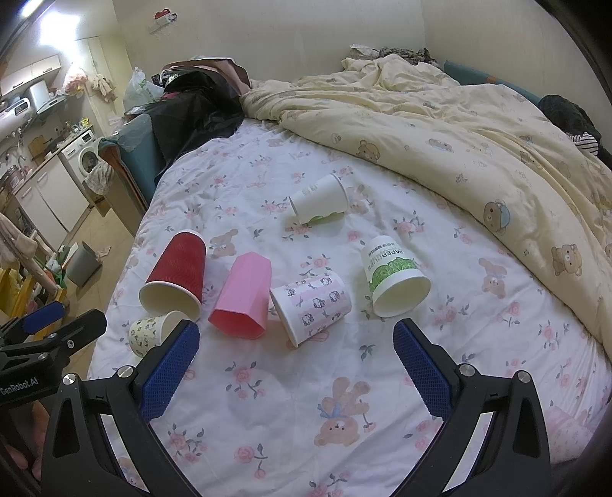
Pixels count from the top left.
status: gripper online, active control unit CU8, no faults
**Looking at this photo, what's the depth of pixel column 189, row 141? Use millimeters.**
740 millimetres

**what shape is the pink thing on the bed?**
a tapered tube with flat, angular sides

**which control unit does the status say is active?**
the active control unit is CU8.

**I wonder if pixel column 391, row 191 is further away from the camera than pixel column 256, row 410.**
Yes

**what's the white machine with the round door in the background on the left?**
a washing machine

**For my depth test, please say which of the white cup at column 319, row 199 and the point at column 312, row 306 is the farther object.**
The white cup

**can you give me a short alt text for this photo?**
a robot gripper hovers over several paper cups lying on a floral bedsheet.

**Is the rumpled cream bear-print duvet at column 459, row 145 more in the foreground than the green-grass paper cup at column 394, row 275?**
No

